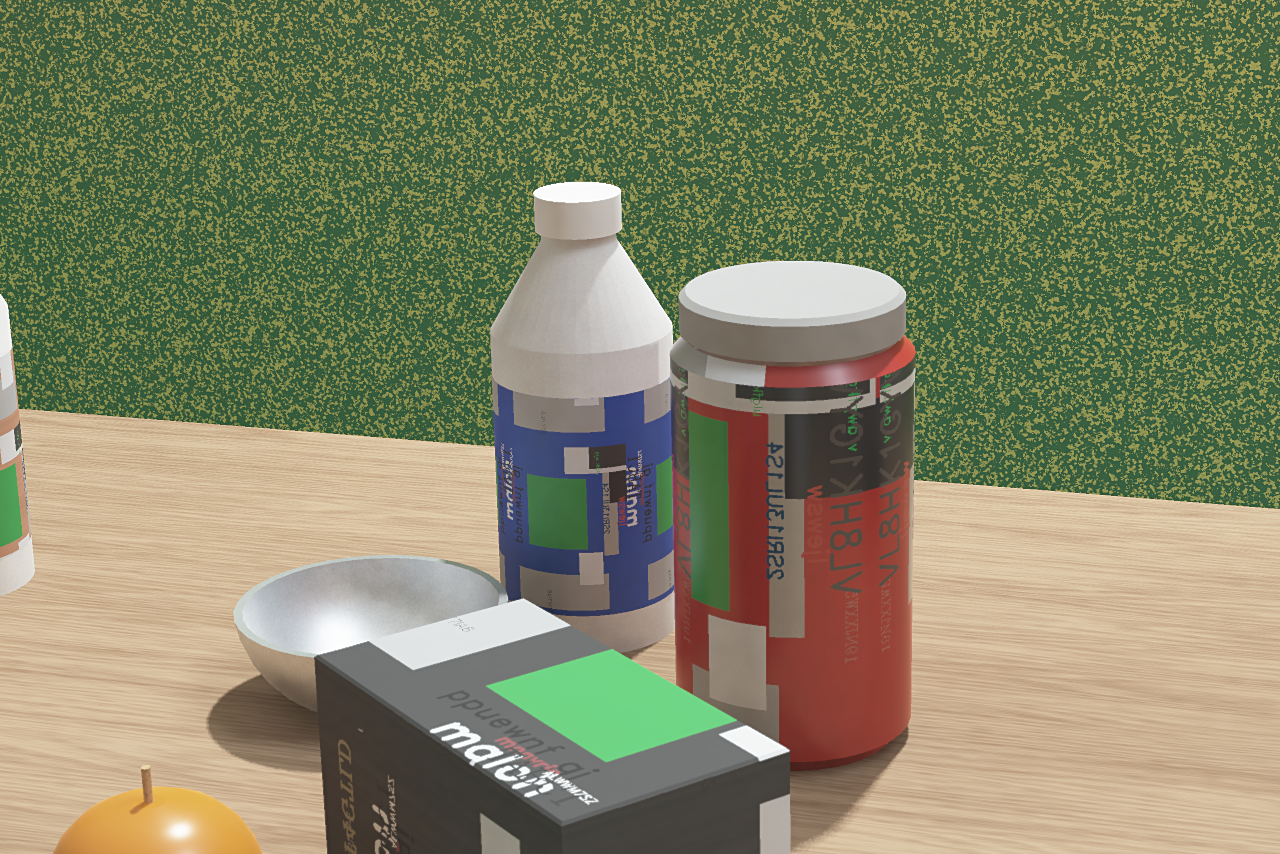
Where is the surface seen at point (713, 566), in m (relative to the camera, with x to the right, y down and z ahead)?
(0.023, 0.043, 0.813)

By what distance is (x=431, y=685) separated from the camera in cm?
70.4

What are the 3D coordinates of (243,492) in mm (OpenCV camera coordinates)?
(-164, 27, 1089)

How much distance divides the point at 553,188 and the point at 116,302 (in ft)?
1.94

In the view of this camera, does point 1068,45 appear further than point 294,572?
Yes

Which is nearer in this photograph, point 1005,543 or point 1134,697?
point 1134,697

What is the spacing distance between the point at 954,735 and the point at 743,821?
208 mm

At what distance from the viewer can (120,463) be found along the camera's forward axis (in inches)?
44.38

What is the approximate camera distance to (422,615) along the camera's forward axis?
918 millimetres

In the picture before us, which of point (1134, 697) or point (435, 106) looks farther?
point (435, 106)

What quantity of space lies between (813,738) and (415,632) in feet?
0.49

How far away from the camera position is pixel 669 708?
686mm

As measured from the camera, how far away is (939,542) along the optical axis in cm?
101.7

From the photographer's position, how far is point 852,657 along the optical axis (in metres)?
0.82

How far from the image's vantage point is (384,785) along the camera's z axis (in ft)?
2.31

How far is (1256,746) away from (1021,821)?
0.312ft

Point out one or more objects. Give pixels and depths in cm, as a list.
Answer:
- bottle (585, 428): 89.4 cm

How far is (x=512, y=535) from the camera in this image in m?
0.92
